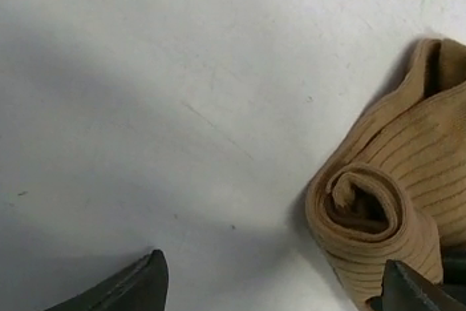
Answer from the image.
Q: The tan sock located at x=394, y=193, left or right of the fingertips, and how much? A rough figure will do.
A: right: 40 mm
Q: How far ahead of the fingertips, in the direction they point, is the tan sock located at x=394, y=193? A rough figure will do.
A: 35 mm
